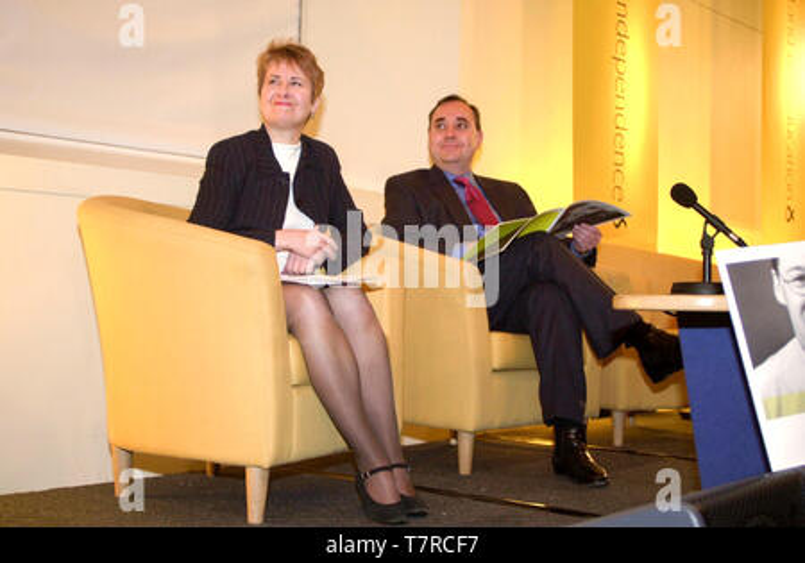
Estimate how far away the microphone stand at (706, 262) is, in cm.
185.5
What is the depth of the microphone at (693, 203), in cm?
193.8
